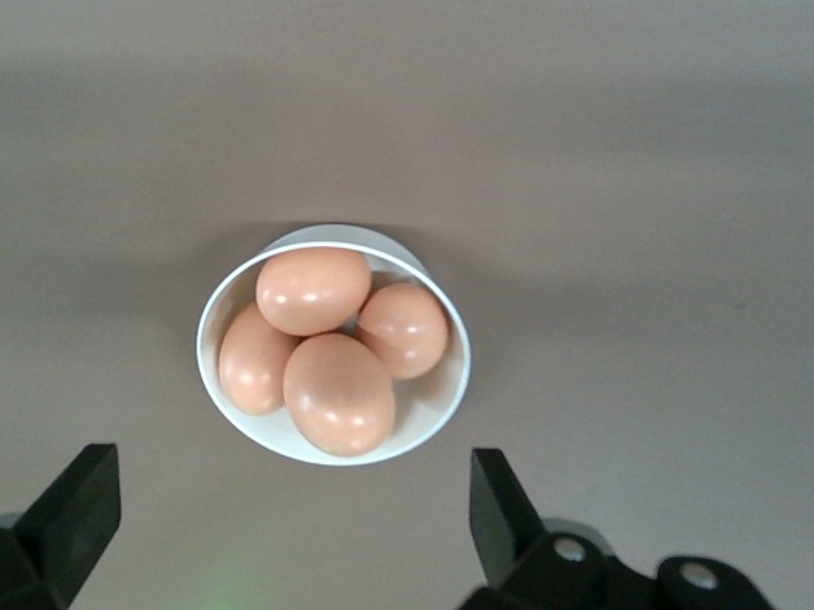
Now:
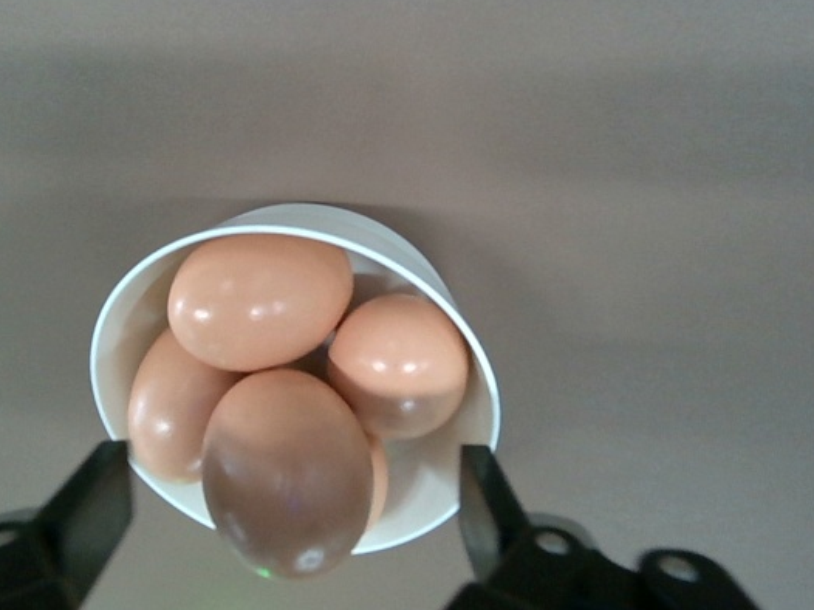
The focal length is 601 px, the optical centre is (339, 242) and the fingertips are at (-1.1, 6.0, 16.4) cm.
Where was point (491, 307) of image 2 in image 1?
[461, 289]
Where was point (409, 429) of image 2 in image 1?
[410, 371]
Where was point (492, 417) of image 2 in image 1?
[465, 361]
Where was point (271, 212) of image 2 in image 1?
[309, 232]
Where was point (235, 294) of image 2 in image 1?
[300, 286]
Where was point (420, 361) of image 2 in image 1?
[418, 325]
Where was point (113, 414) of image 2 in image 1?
[209, 371]
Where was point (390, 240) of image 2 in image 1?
[393, 246]
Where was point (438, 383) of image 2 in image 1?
[430, 339]
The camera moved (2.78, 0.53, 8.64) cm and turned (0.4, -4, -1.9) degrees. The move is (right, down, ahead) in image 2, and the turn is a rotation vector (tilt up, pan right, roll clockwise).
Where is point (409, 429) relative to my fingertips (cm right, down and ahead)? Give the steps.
In image 1: (410, 371)
Lens distortion: small
Without the rotation = (410, 371) rotated by (-0.4, 4, 1.9) degrees = (449, 380)
Disparity in y = 380 - 429 = -49 px
Pixels from centre = 380 - 242 = 138 px
Depth = (focal length * move down - pixels from centre * move ahead) / disparity = (601 * 0.53 - 138 * 8.64) / (-49) = (318.53 - 1192.32) / (-49) = -873.79 / (-49) = 17.8 cm
Right of the camera = (x - centre x) * depth / focal length = (409 - 339) * 17.8 / 601 = 2.1 cm
Down from the camera = (y - centre y) * depth / focal length = (429 - 242) * 17.8 / 601 = 5.5 cm
From the fingertips = (right, down, depth) - fingertips = (2.1, 5.5, 17.8) - (-1.1, 6.0, 16.4) = (3.2, -0.5, 1.4) cm
Between the fingers? maybe
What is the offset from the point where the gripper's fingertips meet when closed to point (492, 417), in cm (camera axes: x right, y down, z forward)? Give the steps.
In image 1: (465, 361)
Lens distortion: small
Without the rotation = (465, 361) rotated by (-0.4, 4, 1.9) degrees = (506, 372)
Disparity in y = 372 - 417 = -45 px
Pixels from centre = 372 - 242 = 130 px
Depth = (focal length * move down - pixels from centre * move ahead) / disparity = (601 * 0.53 - 130 * 8.64) / (-45) = (318.53 - 1123.2) / (-45) = -804.67 / (-45) = 17.9 cm
Right of the camera = (x - centre x) * depth / focal length = (492 - 339) * 17.9 / 601 = 4.6 cm
Down from the camera = (y - centre y) * depth / focal length = (417 - 242) * 17.9 / 601 = 5.2 cm
From the fingertips = (right, down, depth) - fingertips = (4.6, 5.2, 17.9) - (-1.1, 6.0, 16.4) = (5.7, -0.8, 1.5) cm
Between the fingers? no
